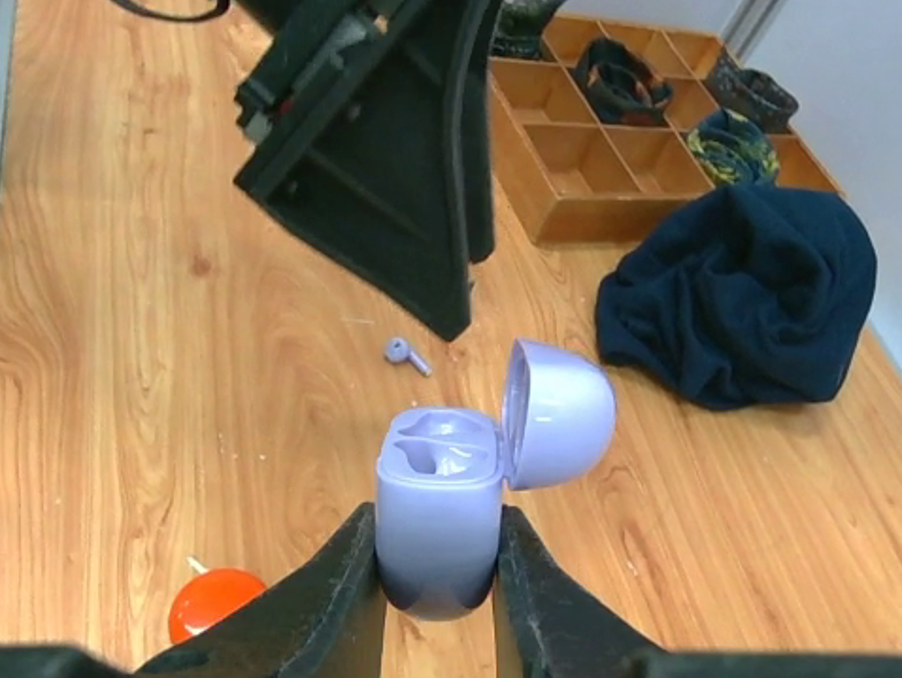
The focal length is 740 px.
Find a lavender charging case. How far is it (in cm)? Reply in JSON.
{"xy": [448, 459], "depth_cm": 12.1}
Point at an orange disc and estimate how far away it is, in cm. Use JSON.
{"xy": [217, 592], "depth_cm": 34.3}
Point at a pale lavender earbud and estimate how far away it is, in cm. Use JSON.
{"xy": [397, 352], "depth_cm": 47.2}
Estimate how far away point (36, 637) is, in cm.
32.6
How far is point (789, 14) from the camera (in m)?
0.797
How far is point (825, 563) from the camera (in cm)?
50.9
